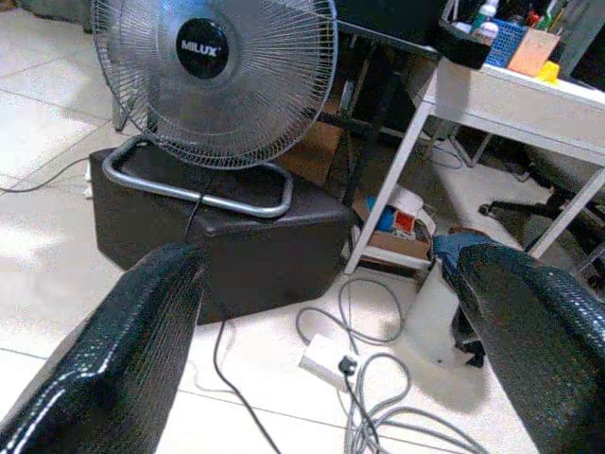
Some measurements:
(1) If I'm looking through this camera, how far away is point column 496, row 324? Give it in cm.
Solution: 8.7 cm
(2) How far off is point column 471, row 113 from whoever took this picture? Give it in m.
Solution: 0.937 m
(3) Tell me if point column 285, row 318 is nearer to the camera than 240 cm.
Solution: Yes
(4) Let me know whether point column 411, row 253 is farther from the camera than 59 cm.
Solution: Yes
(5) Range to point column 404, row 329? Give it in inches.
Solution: 43.3 in
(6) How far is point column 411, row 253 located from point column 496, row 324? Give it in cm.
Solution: 115.0 cm
